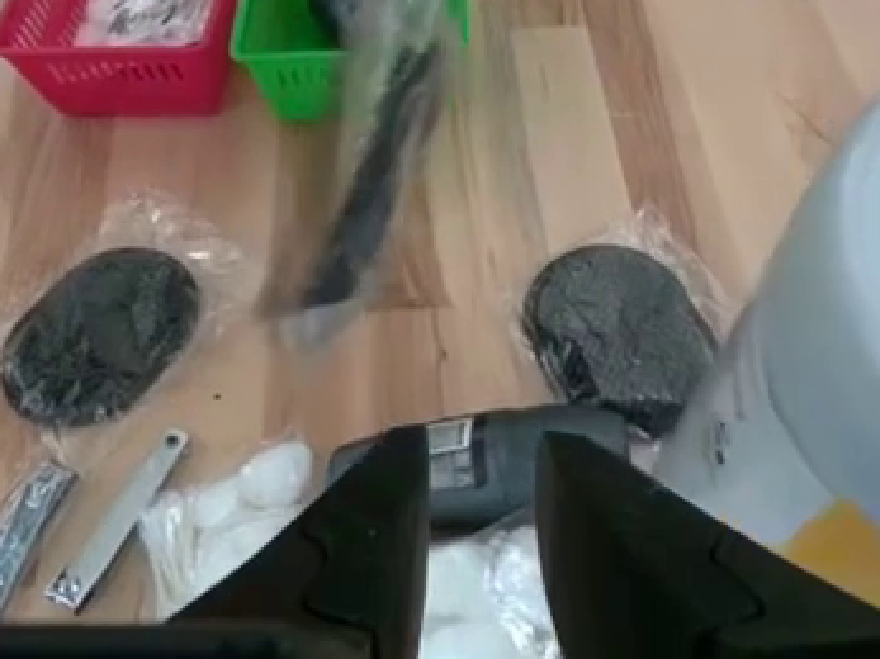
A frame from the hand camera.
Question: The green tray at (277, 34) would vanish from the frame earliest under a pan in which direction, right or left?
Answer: Right

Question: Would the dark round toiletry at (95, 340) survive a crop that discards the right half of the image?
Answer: Yes

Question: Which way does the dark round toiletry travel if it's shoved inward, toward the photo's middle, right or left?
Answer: Right

